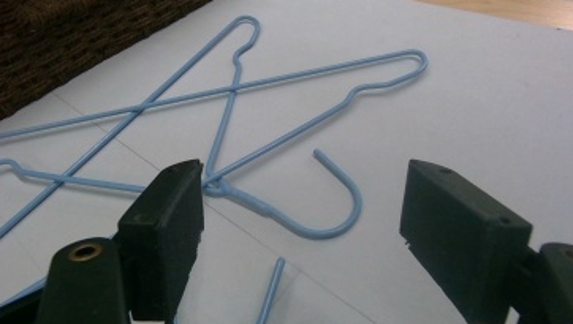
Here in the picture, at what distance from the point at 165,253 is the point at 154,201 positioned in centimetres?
1.3

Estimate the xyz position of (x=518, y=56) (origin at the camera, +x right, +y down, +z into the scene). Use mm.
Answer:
(184, -84, 281)

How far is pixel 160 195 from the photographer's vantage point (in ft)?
0.258

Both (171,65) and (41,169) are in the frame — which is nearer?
(41,169)

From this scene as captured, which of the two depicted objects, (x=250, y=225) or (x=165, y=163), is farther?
(x=165, y=163)

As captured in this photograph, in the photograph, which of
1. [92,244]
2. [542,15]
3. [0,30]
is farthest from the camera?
[542,15]

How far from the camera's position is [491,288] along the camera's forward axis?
0.072m

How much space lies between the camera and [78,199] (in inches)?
8.94

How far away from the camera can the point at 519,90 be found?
25.4 centimetres

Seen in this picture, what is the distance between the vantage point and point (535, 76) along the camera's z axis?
0.263 meters

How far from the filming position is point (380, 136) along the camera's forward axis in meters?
0.239

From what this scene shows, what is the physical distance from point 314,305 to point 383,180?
88 millimetres

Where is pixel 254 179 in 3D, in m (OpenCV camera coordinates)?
(-0.022, 0.011, 0.224)

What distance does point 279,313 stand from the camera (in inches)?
6.61

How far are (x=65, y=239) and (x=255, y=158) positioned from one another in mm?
130

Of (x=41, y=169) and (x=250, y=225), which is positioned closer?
(x=250, y=225)

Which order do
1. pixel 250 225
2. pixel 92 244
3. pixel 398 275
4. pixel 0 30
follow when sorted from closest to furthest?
1. pixel 92 244
2. pixel 398 275
3. pixel 250 225
4. pixel 0 30

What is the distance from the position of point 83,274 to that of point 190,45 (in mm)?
323

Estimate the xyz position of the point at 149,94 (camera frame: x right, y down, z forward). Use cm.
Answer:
(-12.1, -6.0, 29.8)

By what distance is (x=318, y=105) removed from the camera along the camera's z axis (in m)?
0.266

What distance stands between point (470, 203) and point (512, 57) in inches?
10.34

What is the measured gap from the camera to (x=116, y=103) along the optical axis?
0.293m

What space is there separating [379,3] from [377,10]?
1.4 centimetres
